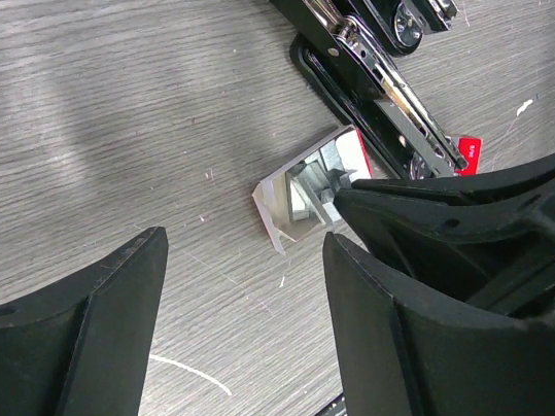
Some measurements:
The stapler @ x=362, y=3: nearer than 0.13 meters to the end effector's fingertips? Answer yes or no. no
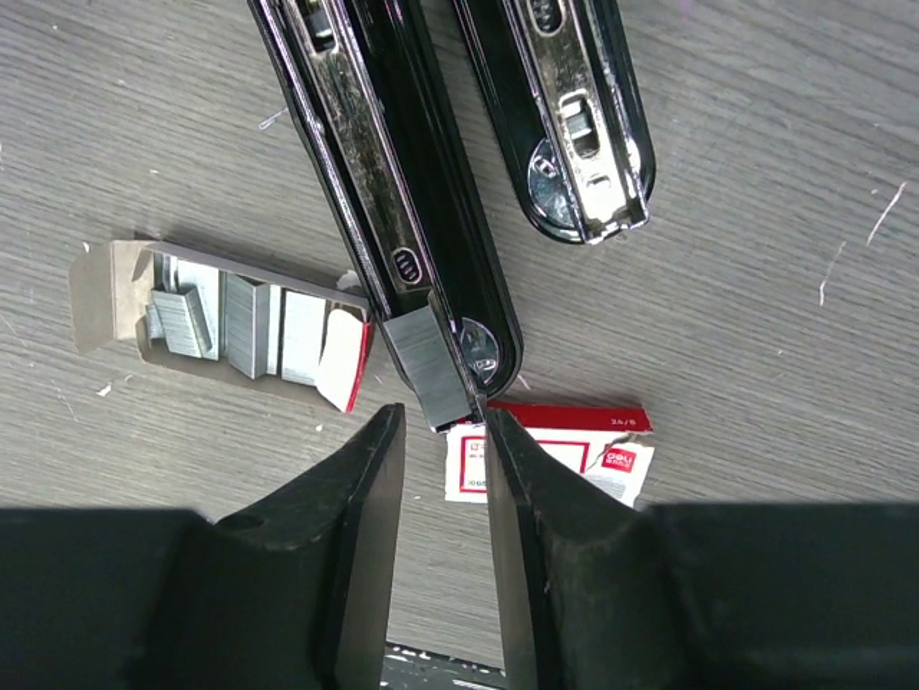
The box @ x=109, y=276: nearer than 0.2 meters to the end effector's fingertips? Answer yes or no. yes
